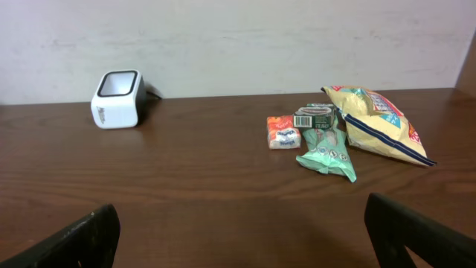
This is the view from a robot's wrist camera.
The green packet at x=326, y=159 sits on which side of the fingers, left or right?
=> Right
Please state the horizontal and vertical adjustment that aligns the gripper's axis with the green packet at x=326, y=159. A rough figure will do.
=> Right 13cm, then down 10cm
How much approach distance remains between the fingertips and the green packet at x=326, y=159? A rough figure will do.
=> 22cm
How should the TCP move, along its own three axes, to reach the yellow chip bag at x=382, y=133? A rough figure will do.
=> Right 21cm, then down 7cm, then forward 25cm
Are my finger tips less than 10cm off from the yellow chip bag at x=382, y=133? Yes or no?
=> No
